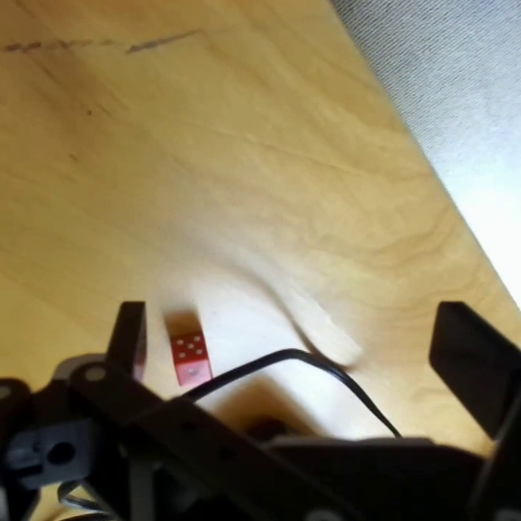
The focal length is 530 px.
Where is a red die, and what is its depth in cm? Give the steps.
Position in the image: (189, 344)
Opposite edges: (185, 333), (196, 384)
Apparent size = sqrt((196 - 185)**2 + (384 - 333)**2) = 52 px
Physical size ~ 2.2 cm
Distance = focal length * physical size / apparent size = 530 * 2.2 / 52 = 22.4 cm
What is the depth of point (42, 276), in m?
0.20
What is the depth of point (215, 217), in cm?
19.4
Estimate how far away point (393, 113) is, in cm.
17.8
